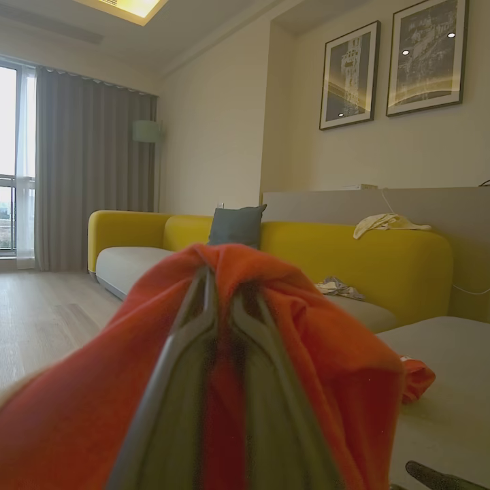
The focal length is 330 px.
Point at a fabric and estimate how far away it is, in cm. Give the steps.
Location: (94, 167)
Endpoints: (37, 169), (154, 171)
Size in the image = √((154 - 37)² + (171 - 169)²) = 117 px
True size ≈ 118.7 cm
Depth = focal length × true size / size in the image = 330 × 118.7 / 117 = 334.8 cm
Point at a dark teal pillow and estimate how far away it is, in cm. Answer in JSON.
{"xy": [237, 222], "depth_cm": 208.7}
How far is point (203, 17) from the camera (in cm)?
274.3
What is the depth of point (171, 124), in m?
3.64
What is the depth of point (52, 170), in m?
3.27
